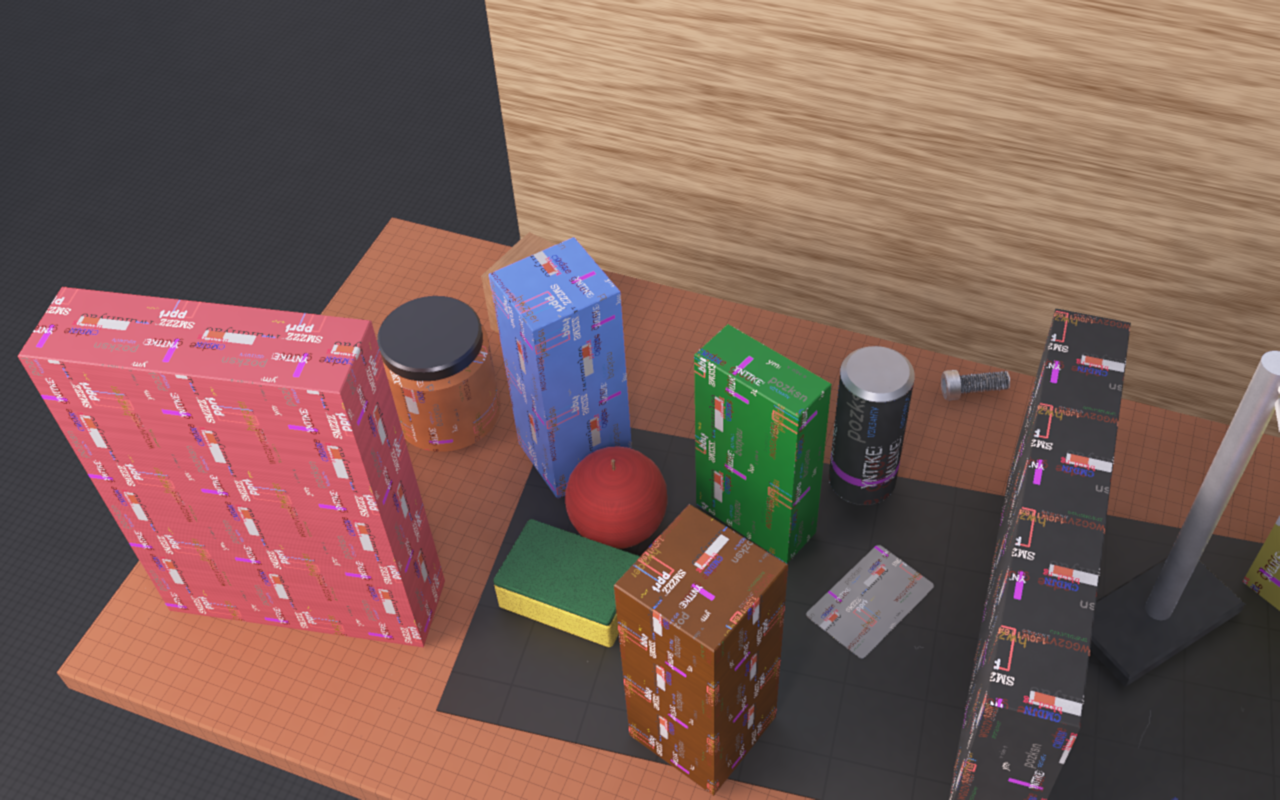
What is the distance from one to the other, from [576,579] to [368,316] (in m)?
0.370

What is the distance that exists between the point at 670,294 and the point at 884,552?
32.6cm

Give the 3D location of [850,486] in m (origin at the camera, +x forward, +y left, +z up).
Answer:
(1.028, -0.162, -0.067)

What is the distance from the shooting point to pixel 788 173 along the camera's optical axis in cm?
140.2

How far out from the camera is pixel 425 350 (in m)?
1.035

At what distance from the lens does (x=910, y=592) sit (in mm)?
993

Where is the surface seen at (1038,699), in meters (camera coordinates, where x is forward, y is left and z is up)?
(0.734, -0.219, -0.165)

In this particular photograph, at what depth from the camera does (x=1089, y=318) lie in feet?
2.998

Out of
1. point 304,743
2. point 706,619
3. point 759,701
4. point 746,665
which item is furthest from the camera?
point 304,743

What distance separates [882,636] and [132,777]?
1.198 metres

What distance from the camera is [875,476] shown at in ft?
3.324

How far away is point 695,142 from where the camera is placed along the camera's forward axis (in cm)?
141.8

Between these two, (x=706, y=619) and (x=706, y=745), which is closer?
(x=706, y=619)

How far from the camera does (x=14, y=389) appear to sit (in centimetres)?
220.8

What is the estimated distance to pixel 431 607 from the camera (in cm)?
99.1

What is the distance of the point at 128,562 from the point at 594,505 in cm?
124.1

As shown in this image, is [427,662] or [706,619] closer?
[706,619]
